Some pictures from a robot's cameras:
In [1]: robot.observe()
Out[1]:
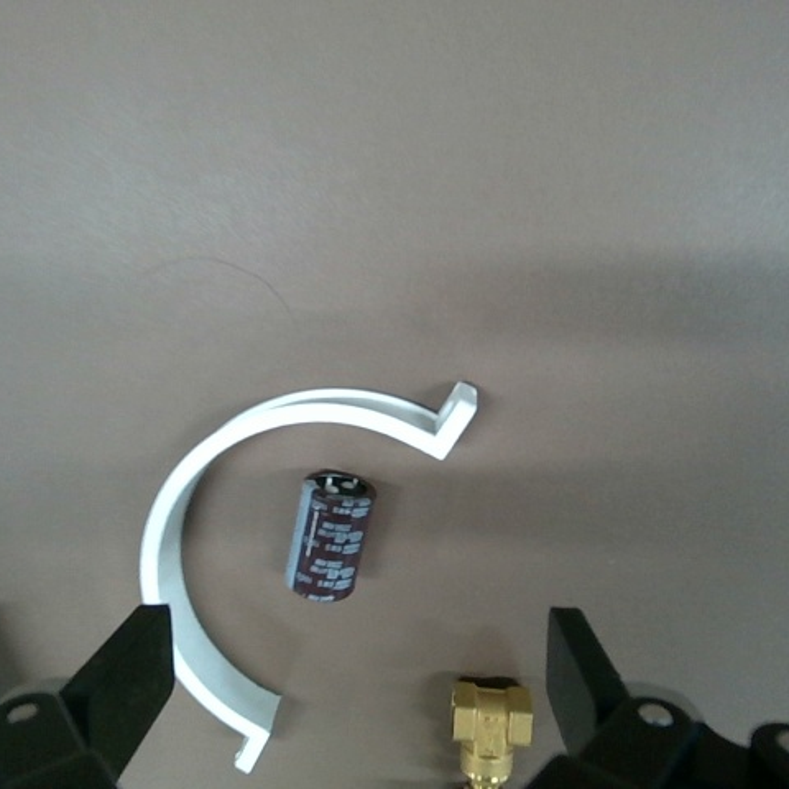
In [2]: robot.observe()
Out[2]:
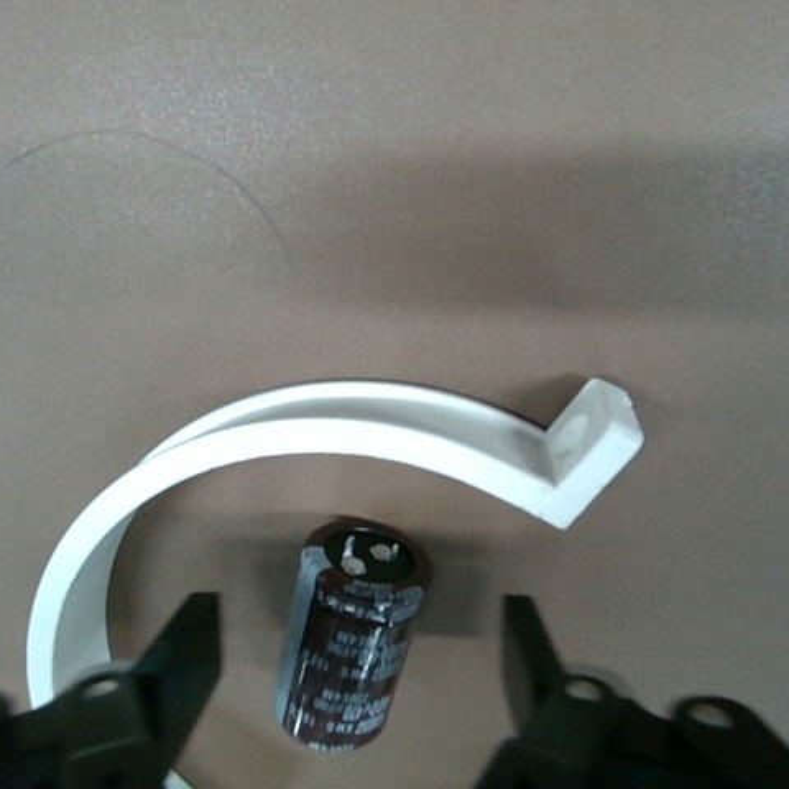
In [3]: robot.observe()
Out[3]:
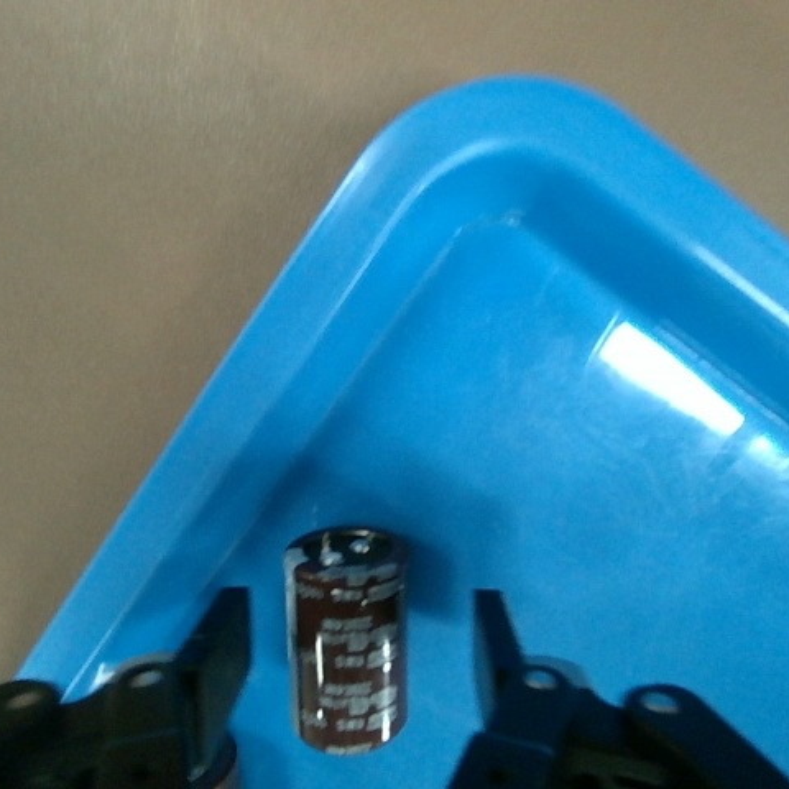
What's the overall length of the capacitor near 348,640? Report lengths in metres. 0.050
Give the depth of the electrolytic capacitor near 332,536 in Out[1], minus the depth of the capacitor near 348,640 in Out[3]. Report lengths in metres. 0.113
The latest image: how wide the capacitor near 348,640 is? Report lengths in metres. 0.026
